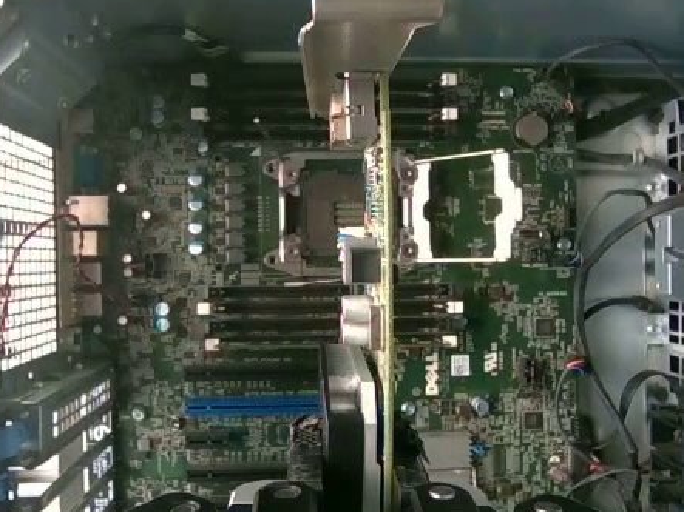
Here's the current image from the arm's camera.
- Pick the farther one: point (59, 303) or point (505, 73). Answer in a sentence.
- Of point (59, 303) and point (505, 73), the more remote from the camera is point (505, 73).
- I need to know if point (162, 62) is closer than 500 millimeters to the camera. Return a boolean.
- True
- Measure the straight-line distance from point (213, 321) to point (538, 400). Answer in a sentence.
- The Euclidean distance from point (213, 321) to point (538, 400) measures 207 millimeters.
- Give the depth of point (213, 321) relative to the camera. Answer in a sentence.
- The distance between the lens and point (213, 321) is 363 millimeters.
- From where this photo was taken, how far away is point (301, 253)? Answer in a sentence.
- In this image, the depth of point (301, 253) is roughly 369 millimeters.
- What's the distance from my viewpoint to point (562, 173)? Answer in a sentence.
- The estimated depth of point (562, 173) from the camera is 383 millimeters.
- Compute the depth of point (538, 400) in camera coordinates. Answer in a sentence.
- The camera depth at point (538, 400) is 381 millimeters.
